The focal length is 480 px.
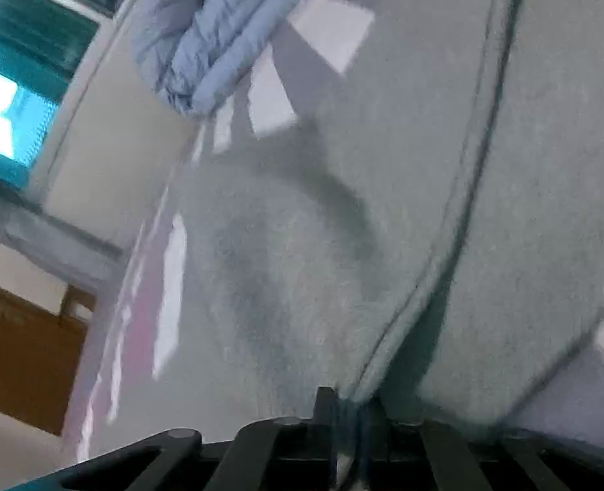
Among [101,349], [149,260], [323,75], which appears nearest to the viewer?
[323,75]

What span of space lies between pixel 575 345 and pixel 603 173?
1.78 inches

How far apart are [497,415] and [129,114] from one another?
181.8 centimetres

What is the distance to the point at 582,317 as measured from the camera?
9.8 cm

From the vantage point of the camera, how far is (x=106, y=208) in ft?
6.04

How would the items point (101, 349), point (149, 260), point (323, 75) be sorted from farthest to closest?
point (101, 349) > point (149, 260) > point (323, 75)

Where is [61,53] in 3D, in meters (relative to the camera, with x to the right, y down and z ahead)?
(-0.938, -0.745, 1.592)

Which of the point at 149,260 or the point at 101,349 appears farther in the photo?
the point at 101,349

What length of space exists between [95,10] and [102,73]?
9.90 inches

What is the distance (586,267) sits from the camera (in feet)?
0.33

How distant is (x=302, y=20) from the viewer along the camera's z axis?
60.5 cm

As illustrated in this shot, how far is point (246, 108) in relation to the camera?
61.6 centimetres

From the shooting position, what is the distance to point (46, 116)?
1.69 metres

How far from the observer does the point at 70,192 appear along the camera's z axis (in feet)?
5.87

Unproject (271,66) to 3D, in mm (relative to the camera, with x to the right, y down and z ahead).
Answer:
(-44, -240, 615)

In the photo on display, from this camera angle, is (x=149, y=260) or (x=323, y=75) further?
(x=149, y=260)

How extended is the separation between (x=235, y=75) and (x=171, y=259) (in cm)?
40.3

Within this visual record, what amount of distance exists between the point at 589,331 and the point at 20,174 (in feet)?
6.97

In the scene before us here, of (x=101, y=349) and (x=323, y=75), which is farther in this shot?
(x=101, y=349)

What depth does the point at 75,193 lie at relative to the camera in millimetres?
1793

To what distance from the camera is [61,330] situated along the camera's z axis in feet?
6.55

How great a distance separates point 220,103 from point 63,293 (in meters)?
1.47

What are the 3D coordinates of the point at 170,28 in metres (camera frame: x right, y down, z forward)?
(-0.250, -0.402, 0.811)
